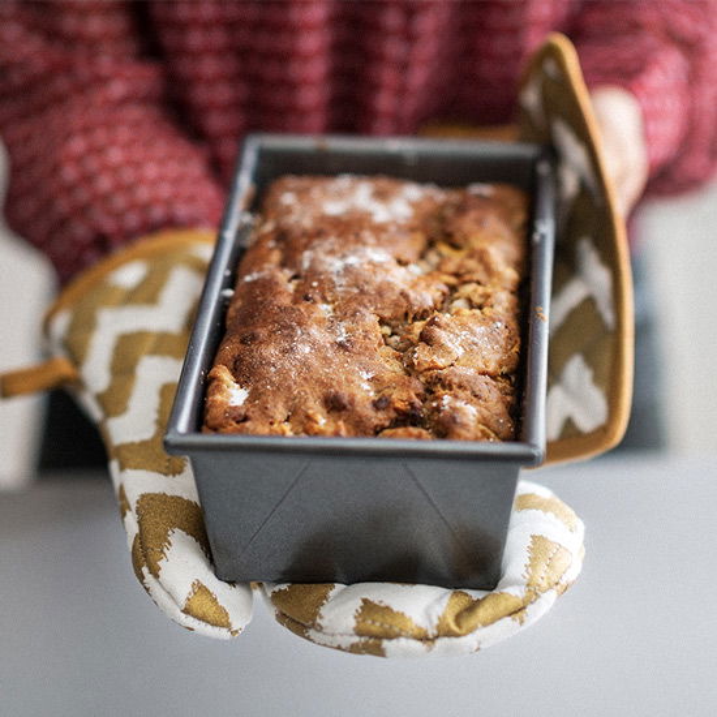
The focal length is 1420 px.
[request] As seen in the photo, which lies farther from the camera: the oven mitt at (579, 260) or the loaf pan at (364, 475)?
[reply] the oven mitt
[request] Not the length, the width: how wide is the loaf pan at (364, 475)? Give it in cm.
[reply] 13.5 centimetres
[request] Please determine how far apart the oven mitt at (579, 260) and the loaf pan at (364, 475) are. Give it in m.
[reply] 0.178 metres
